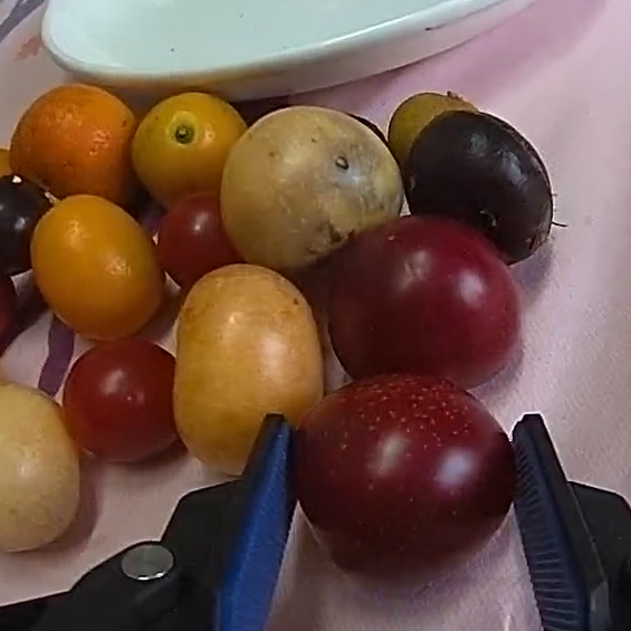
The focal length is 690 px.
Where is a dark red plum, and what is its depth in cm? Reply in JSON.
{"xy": [409, 471], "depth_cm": 10.4}
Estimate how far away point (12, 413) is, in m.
0.133
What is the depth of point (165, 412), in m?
0.143
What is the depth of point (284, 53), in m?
0.188
